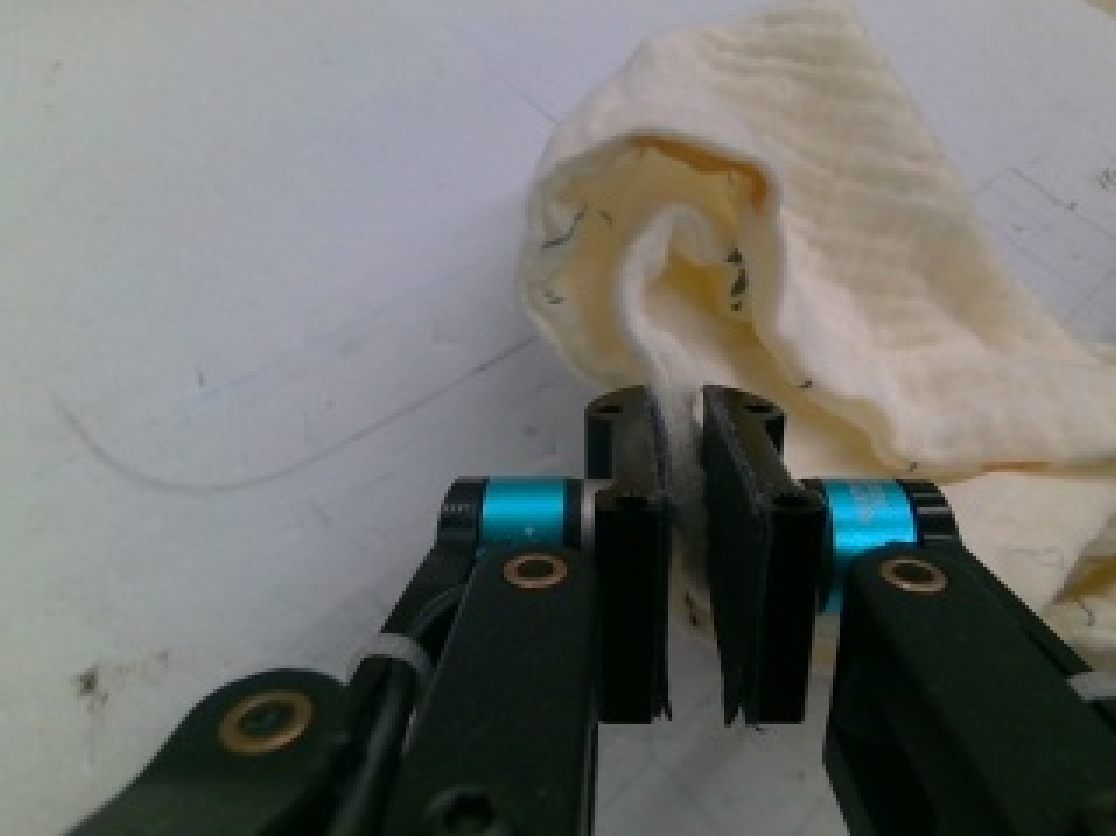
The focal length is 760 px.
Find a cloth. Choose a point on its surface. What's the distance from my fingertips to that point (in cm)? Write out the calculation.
Where the fingertips would meet: pixel (666, 466), depth ≈ 11.4 cm
Cloth: pixel (757, 257), depth ≈ 12.9 cm
Ahead = object depth - fingertip depth = 12.9 - 11.4 = 1.5 cm
Right of the fingertips ≈ 1.7 cm
Down from the fingertips ≈ -3.5 cm
Straight-line distance = √(ahead² + right² + down²) = √(1.5² + 1.7² + (-3.5)²) = 4.2 cm
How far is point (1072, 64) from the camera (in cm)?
33.5
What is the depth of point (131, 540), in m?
0.129
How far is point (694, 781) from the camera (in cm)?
12.5
